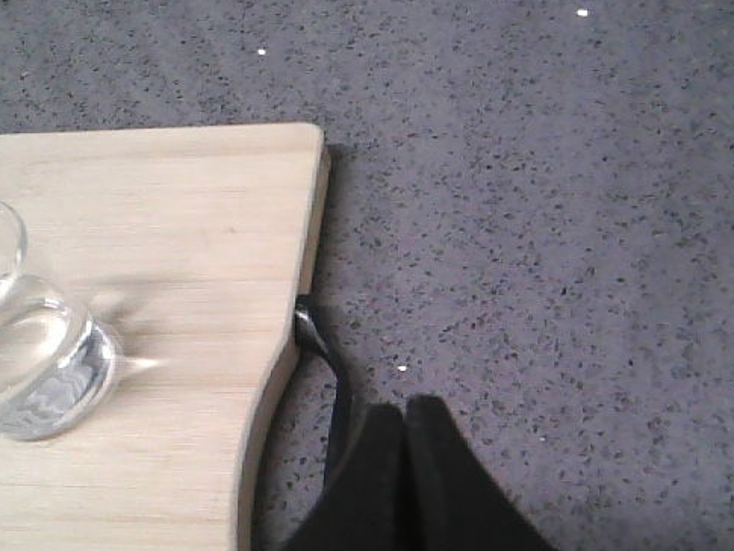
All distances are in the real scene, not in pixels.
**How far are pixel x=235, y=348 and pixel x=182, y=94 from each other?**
The segment joining pixel x=235, y=348 and pixel x=182, y=94 has a length of 161 millimeters.

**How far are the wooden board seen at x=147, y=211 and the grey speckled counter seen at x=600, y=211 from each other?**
The segment joining the wooden board seen at x=147, y=211 and the grey speckled counter seen at x=600, y=211 has a length of 168 millimeters.

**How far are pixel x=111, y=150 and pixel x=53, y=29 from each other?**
The segment joining pixel x=111, y=150 and pixel x=53, y=29 has a length of 138 millimeters.

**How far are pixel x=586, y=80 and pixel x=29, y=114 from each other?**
The segment joining pixel x=586, y=80 and pixel x=29, y=114 has a length of 256 millimeters.

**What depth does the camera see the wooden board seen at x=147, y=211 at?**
Looking through the camera, the wooden board seen at x=147, y=211 is about 281 millimeters away.

